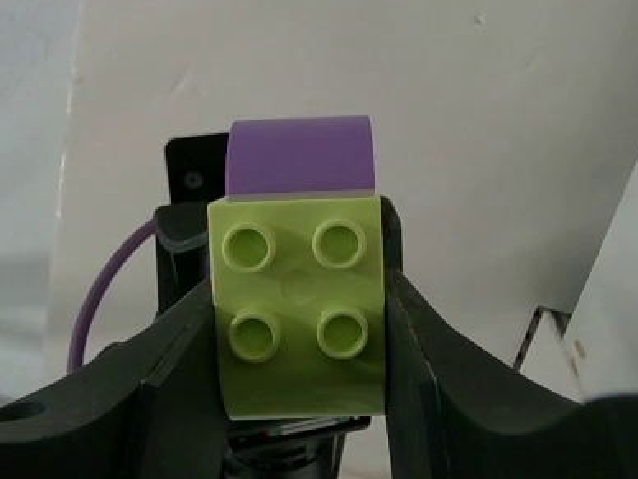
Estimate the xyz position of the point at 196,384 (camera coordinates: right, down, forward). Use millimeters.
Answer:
(-19, 22, 101)

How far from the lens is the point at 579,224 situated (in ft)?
2.253

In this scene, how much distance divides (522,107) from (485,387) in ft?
1.999

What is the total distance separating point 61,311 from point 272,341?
735mm

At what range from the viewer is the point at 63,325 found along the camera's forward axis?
2.624ft

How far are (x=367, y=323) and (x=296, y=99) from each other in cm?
55.9

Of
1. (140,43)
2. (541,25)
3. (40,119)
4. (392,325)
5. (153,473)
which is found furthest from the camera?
(40,119)

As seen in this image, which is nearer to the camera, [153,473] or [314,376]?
[153,473]

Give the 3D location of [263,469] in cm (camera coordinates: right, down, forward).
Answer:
(-2.5, 10.4, 30.2)

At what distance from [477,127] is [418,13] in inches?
5.08

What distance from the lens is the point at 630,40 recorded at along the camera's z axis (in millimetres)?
603

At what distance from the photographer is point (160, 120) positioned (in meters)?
0.682

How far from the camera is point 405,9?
2.007 ft

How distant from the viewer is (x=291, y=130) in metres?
0.141

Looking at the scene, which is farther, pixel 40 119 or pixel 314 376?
pixel 40 119

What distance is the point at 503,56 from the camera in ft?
2.039

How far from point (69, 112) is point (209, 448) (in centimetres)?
64.7

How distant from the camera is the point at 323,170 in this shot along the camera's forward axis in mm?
136

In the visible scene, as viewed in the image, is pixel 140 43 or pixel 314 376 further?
pixel 140 43

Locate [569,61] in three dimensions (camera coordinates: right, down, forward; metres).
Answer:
(0.244, -0.173, 0.617)

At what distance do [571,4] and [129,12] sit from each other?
1.412 feet

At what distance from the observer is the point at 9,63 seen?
70.3 cm

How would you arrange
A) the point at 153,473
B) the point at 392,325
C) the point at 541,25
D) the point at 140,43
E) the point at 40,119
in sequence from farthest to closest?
the point at 40,119
the point at 140,43
the point at 541,25
the point at 392,325
the point at 153,473
